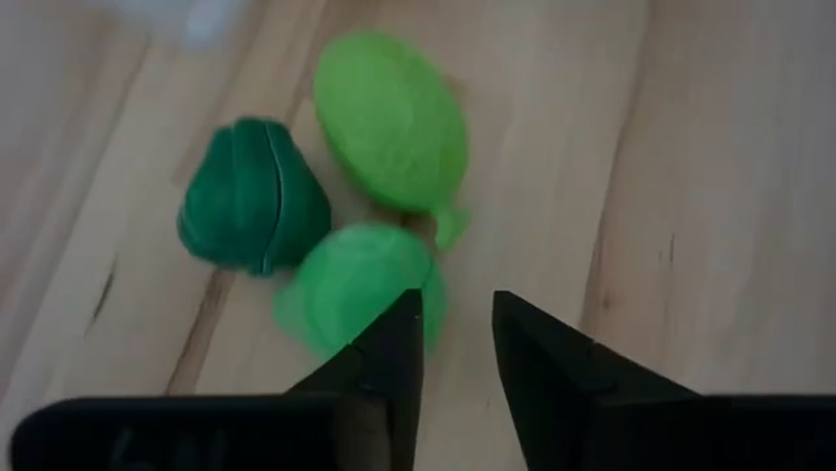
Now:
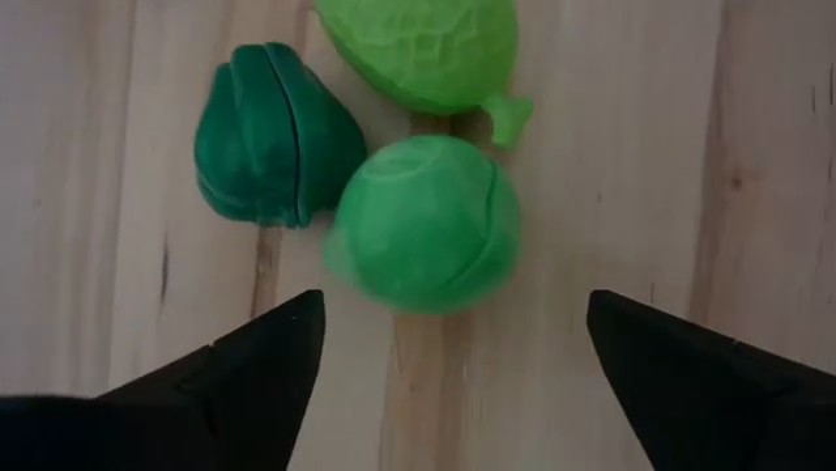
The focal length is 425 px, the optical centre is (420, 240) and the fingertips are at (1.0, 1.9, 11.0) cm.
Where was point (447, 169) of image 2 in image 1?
[396, 257]
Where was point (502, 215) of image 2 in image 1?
[432, 300]
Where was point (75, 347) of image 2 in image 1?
out of view
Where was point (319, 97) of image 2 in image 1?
[303, 176]
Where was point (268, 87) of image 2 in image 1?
[262, 157]
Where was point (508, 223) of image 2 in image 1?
[436, 306]
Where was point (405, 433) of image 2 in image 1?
out of view
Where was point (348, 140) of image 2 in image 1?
[319, 215]
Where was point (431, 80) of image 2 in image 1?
[397, 185]
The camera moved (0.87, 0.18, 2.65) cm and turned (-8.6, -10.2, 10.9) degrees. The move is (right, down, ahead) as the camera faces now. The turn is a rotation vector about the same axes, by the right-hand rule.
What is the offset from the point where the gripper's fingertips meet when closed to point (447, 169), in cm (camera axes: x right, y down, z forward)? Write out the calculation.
Match in image 1: (396, 257)
Lens distortion: small
With the camera's turn undone = (396, 257) rotated by (8.6, 10.2, -10.9) degrees = (469, 190)
Disparity in x = 469 - 447 = 22 px
Pixels from centre = 469 - 420 = 49 px
Depth = (focal length · move right - pixels from centre · move ahead) / disparity = (425 · 0.87 - 49 · 2.65) / 22 = (369.75 - 129.85) / 22 = 239.9 / 22 = 10.9 cm
Right of the camera = (x - centre x) · depth / focal length = (447 - 420) · 10.9 / 425 = 0.7 cm
Down from the camera = (y - centre y) · depth / focal length = (169 - 240) · 10.9 / 425 = -1.8 cm
From the fingertips = (right, down, depth) - fingertips = (0.7, -1.8, 10.9) - (1.0, 1.9, 11.0) = (-0.3, -3.7, -0.1) cm
Is that point where the fingertips would close? no
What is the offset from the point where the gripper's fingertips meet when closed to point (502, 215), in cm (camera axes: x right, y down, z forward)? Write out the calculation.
Match in image 1: (432, 300)
Lens distortion: small
With the camera's turn undone = (432, 300) rotated by (8.6, 10.2, -10.9) degrees = (513, 226)
Disparity in x = 513 - 502 = 11 px
Pixels from centre = 513 - 420 = 93 px
Depth = (focal length · move right - pixels from centre · move ahead) / disparity = (425 · 0.87 - 93 · 2.65) / 11 = (369.75 - 246.45) / 11 = 123.3 / 11 = 11.2 cm
Right of the camera = (x - centre x) · depth / focal length = (502 - 420) · 11.2 / 425 = 2.2 cm
Down from the camera = (y - centre y) · depth / focal length = (215 - 240) · 11.2 / 425 = -0.7 cm
From the fingertips = (right, down, depth) - fingertips = (2.2, -0.7, 11.2) - (1.0, 1.9, 11.0) = (1.2, -2.6, 0.2) cm
Is that point where the fingertips would close? no
